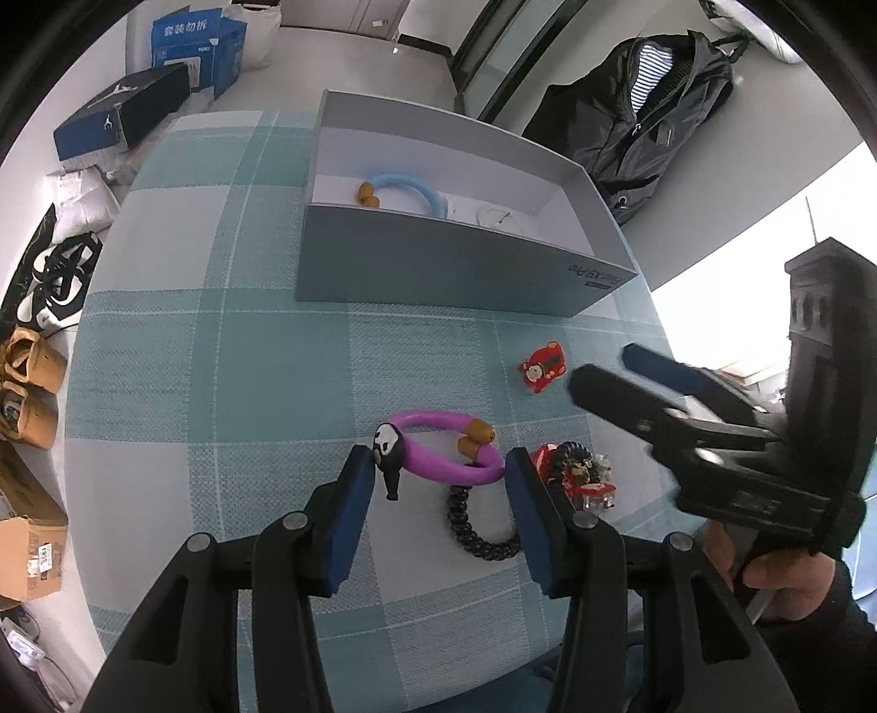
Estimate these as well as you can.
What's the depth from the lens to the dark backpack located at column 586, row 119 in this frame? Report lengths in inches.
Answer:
13.5
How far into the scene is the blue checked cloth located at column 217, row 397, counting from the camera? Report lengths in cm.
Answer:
11.8
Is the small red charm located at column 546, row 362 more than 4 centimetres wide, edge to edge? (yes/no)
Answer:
No.
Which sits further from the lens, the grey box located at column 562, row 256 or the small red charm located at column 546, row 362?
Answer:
small red charm
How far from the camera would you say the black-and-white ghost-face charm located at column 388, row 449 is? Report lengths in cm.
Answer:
11.0
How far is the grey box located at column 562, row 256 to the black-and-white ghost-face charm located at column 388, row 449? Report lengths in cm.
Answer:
11.4
